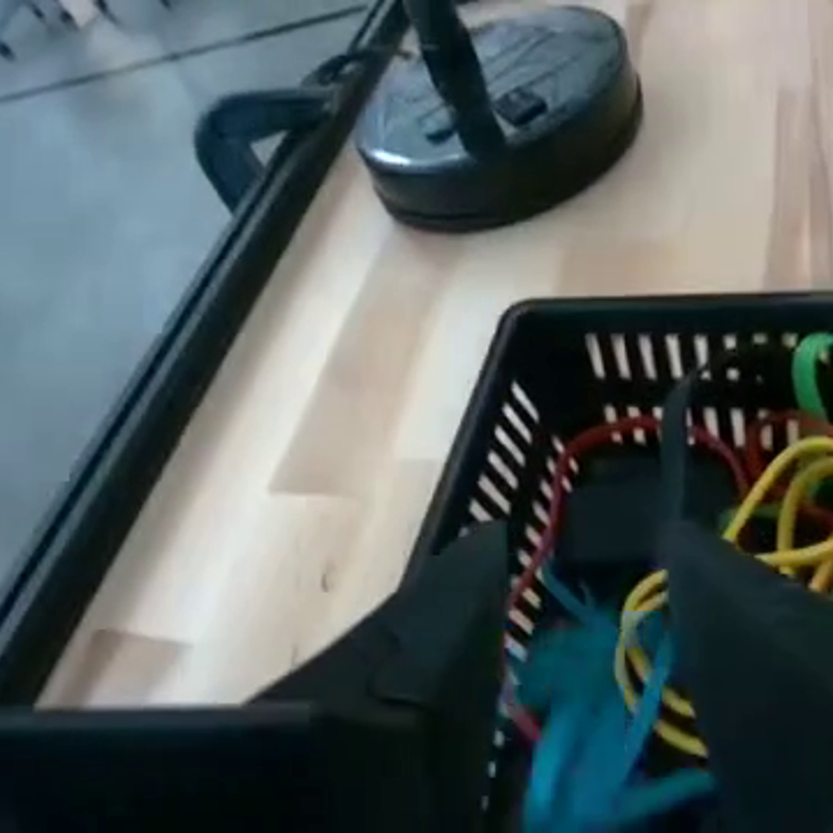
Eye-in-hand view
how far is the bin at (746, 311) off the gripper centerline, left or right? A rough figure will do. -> 4 cm to the right
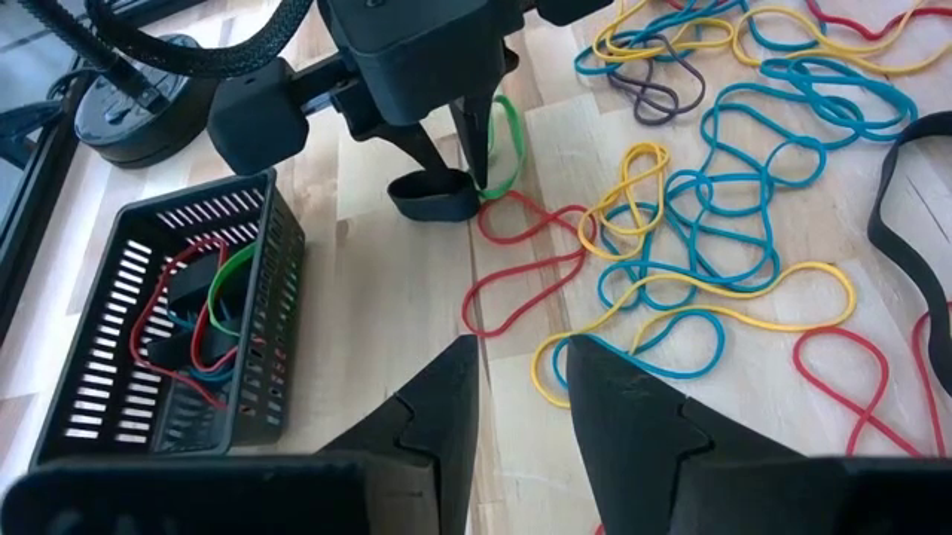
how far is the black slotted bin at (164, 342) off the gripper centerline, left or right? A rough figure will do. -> 19 cm to the left
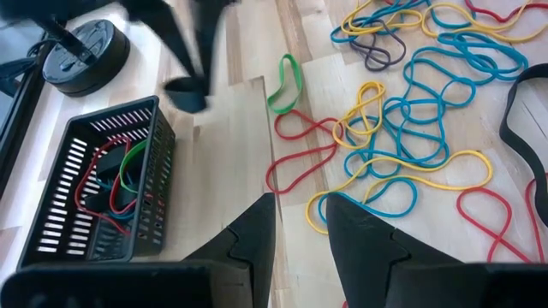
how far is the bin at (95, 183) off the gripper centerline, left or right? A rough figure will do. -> 21 cm to the left
